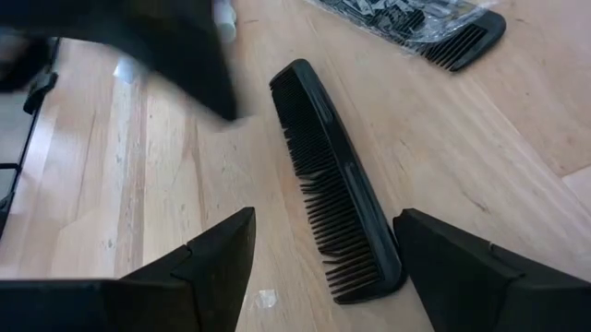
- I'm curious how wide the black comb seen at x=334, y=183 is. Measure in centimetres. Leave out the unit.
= 2.9
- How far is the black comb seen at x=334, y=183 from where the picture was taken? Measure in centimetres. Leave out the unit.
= 12.7
